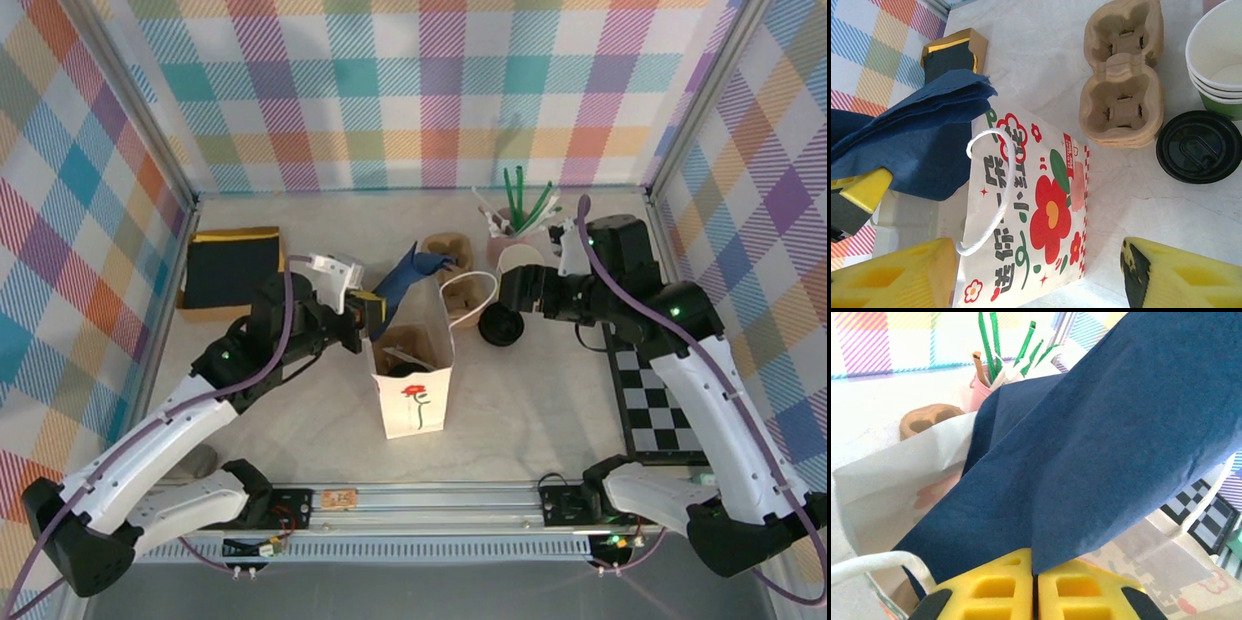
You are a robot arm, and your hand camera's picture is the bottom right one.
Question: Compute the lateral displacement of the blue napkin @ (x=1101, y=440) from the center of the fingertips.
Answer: I'd say 0.7 inches to the right.

